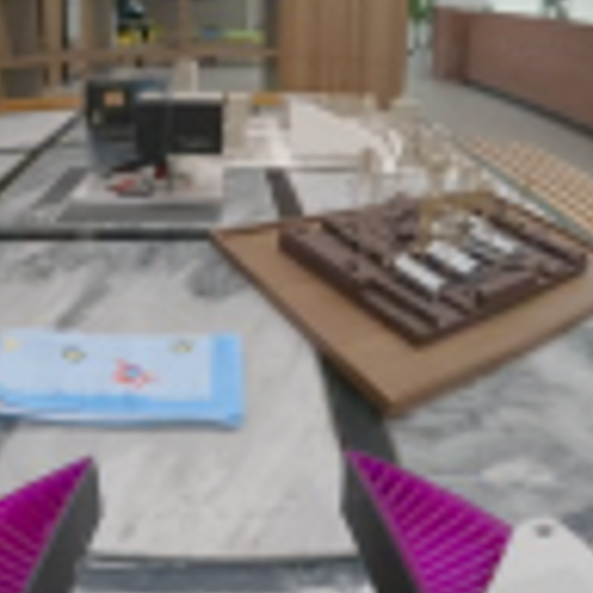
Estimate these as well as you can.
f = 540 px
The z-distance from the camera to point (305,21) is 2.61 meters.
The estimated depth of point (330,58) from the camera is 2.72 meters.
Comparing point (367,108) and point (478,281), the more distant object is point (367,108).
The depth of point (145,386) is 0.48 meters.
